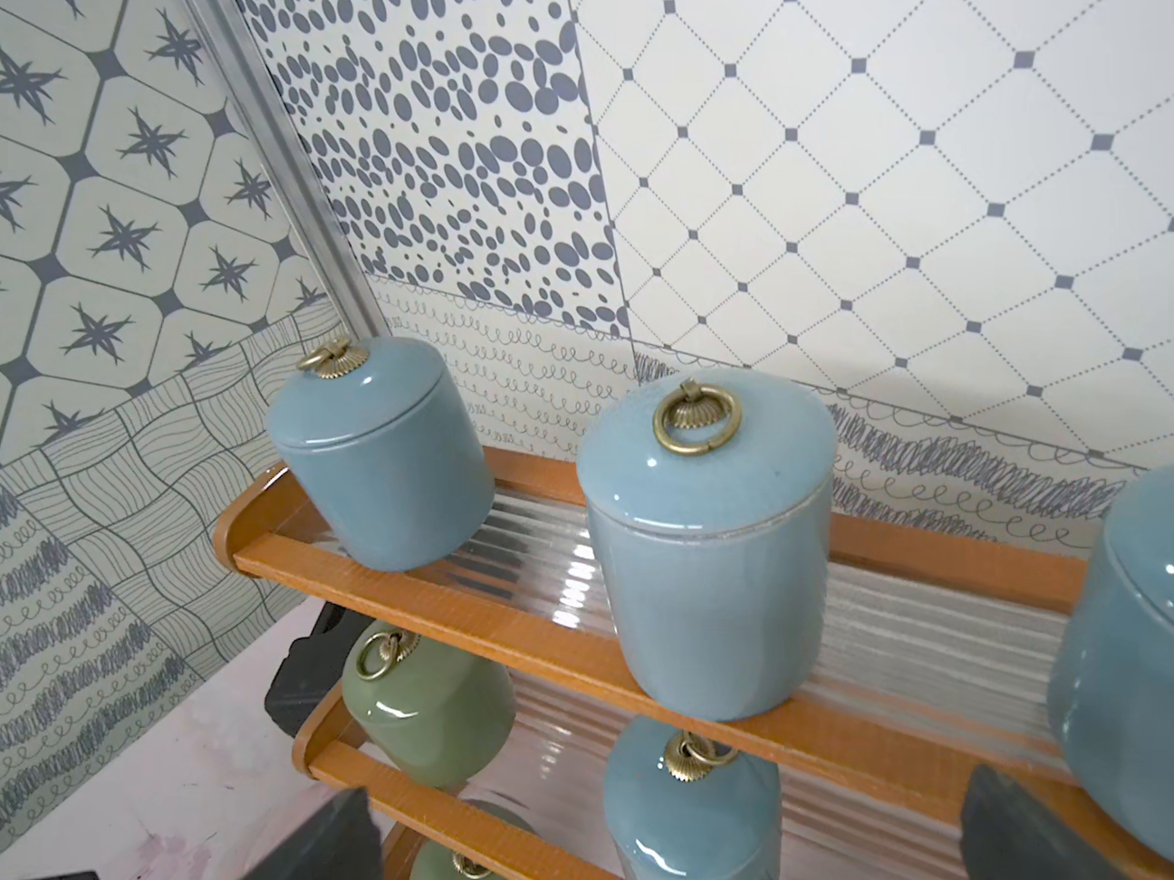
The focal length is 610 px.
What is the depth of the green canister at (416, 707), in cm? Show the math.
Actual size ≈ 9.3 cm
Opposite edges: (341, 680), (506, 739)
Apparent size = √((506 - 341)² + (739 - 680)²) = 175 px
Depth = focal length · actual size / apparent size = 610 · 9.3 / 175 = 32.4 cm
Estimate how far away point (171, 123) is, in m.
0.53
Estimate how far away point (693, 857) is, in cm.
23.0
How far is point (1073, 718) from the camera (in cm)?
17.1
